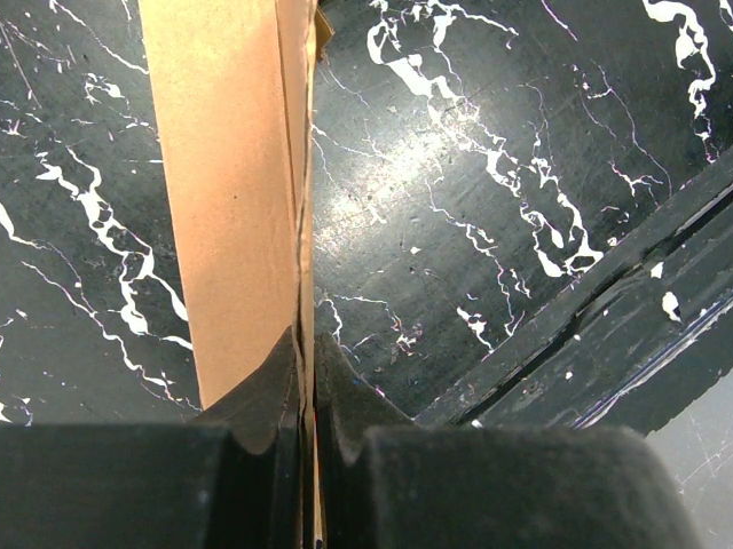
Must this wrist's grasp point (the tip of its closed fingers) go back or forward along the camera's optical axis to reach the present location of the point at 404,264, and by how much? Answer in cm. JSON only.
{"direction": "forward", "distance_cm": 17.4}

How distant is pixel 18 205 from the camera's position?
0.836 feet

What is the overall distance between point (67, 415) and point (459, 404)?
266 mm

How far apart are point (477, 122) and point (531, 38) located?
58 millimetres

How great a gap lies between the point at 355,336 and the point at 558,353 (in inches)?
6.13

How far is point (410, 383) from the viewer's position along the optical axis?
34.7 cm

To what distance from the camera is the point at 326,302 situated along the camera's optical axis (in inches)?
12.44

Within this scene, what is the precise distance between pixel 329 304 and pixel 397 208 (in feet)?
0.244

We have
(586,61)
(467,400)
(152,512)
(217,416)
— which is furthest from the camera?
(467,400)

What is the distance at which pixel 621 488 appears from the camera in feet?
0.107

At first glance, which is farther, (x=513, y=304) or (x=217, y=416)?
(x=513, y=304)

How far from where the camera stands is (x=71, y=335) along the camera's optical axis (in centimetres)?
28.0

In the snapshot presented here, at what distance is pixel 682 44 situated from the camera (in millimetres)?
330

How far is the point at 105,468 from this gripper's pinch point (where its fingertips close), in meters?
0.118

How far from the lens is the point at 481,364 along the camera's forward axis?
1.179ft

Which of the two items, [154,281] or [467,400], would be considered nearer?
[154,281]

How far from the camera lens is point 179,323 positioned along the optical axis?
11.60 inches

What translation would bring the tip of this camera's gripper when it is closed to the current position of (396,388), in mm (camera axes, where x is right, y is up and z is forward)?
(38, -60, 197)

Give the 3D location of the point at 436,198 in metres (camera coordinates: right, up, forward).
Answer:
(0.043, 0.047, 0.316)

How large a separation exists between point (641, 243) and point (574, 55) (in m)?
0.139

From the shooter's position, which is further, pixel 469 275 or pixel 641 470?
pixel 469 275

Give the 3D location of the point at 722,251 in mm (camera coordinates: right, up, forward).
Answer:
(258, 17, 385)

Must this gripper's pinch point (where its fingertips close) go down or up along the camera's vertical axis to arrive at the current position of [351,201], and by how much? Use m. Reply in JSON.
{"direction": "up", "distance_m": 0.063}

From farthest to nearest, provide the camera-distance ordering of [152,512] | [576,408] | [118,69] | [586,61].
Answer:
[576,408]
[586,61]
[118,69]
[152,512]

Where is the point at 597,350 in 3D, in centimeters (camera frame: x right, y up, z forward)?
(16.9, -5.6, 38.2)

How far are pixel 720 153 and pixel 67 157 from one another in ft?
1.370

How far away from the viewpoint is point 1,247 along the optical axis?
258 mm
